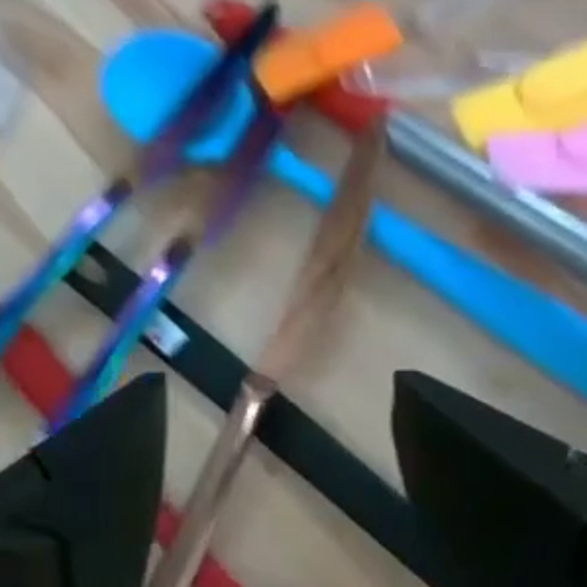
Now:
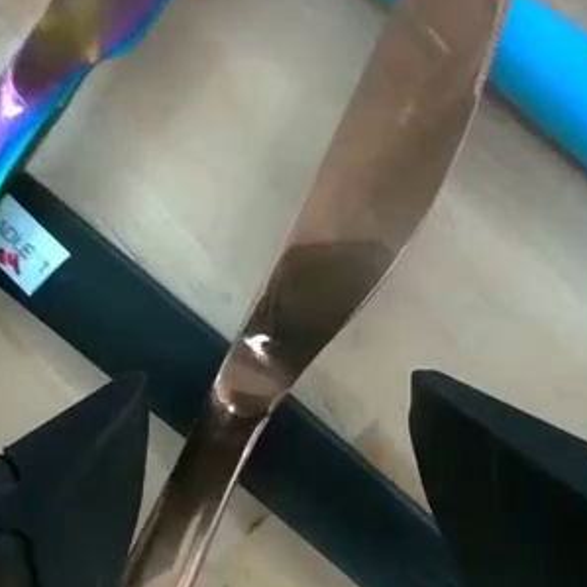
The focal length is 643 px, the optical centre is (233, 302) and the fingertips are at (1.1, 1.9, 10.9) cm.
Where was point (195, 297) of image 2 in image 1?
[246, 356]
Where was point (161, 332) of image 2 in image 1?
[230, 374]
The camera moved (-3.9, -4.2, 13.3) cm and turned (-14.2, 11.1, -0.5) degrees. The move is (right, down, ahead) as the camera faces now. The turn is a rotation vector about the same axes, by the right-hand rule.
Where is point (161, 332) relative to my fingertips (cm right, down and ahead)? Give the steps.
In image 1: (230, 374)
Lens distortion: small
Corrected for the turn = (230, 374) rotated by (14.2, -11.1, 0.5) degrees = (103, 213)
Disparity in y = 213 - 332 = -119 px
Pixels from centre = 213 - 302 = -89 px
Depth = (focal length * move down - pixels from centre * move ahead) / disparity = (643 * (-4.2) - (-89) * 13.3) / (-119) = (-2700.6 - (-1183.7)) / (-119) = -1516.9 / (-119) = 12.7 cm
Right of the camera = (x - centre x) * depth / focal length = (161 - 233) * 12.7 / 643 = -1.4 cm
Down from the camera = (y - centre y) * depth / focal length = (332 - 302) * 12.7 / 643 = 0.6 cm
Offset = (right, down, depth) - fingertips = (-1.4, 0.6, 12.7) - (1.1, 1.9, 10.9) = (-2.5, -1.3, 1.8) cm
Between the fingers? no
